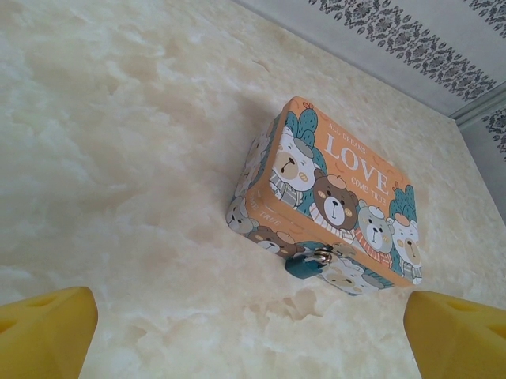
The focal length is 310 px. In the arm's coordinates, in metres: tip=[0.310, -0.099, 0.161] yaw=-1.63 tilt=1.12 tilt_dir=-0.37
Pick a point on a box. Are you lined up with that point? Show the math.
Box: pixel (341, 197)
Where the gripper would land, going straight down: (126, 348)
Offset right in the picture ~ 0.135 m
Offset up in the picture ~ 0.118 m
Picture right, in the arm's axes = (cos(yaw), sin(yaw)) = (cos(-1.63), sin(-1.63)) = (-0.059, -0.998)
Picture up, in the arm's axes = (-sin(yaw), cos(yaw)) = (0.998, -0.059)
Move = offset right * picture right + offset up * picture up = 0.135 * (-0.059, -0.998) + 0.118 * (0.998, -0.059) = (0.110, -0.142) m
New position = tip + move = (0.310, -0.099) + (0.110, -0.142) = (0.420, -0.241) m
Length of the move = sqrt(0.110**2 + (-0.142)**2) = 0.180 m
Lined up (within 0.02 m)? 0.180 >= 0.02, so no
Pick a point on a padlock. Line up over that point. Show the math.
Padlock: pixel (305, 264)
Where the gripper would land, going straight down: (126, 348)
Offset right in the picture ~ 0.136 m
Offset up in the picture ~ 0.074 m
Picture right, in the arm's axes = (cos(yaw), sin(yaw)) = (cos(-1.63), sin(-1.63)) = (-0.059, -0.998)
Picture up, in the arm's axes = (-sin(yaw), cos(yaw)) = (0.998, -0.059)
Move = offset right * picture right + offset up * picture up = 0.136 * (-0.059, -0.998) + 0.074 * (0.998, -0.059) = (0.066, -0.140) m
New position = tip + move = (0.310, -0.099) + (0.066, -0.140) = (0.376, -0.239) m
Length of the move = sqrt(0.066**2 + (-0.140)**2) = 0.155 m
Lined up before moving (within 0.02 m)? 0.155 >= 0.02, so no
